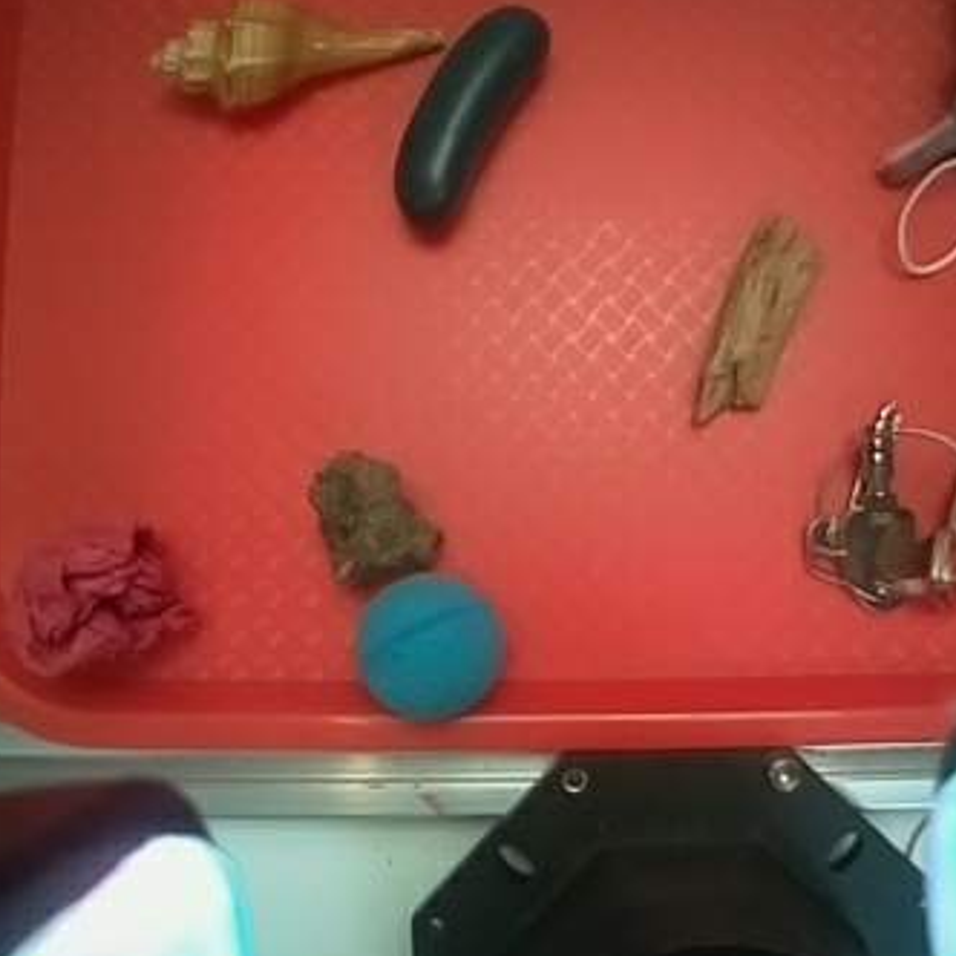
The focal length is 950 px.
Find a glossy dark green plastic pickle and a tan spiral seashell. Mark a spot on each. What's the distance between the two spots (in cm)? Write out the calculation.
Glossy dark green plastic pickle: pixel (473, 113), depth ≈ 26.3 cm
Tan spiral seashell: pixel (286, 61), depth ≈ 26.7 cm
Difference across the image ≈ 5.7 cm
Depth difference = 26.7 − 26.3 = 0.4 cm
Distance = √(difference across the image² + depth difference²) = √(5.7² + 0.4²) = 5.7 cm
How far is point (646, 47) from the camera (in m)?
0.289
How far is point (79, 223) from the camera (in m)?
0.280
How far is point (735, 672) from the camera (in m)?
0.279
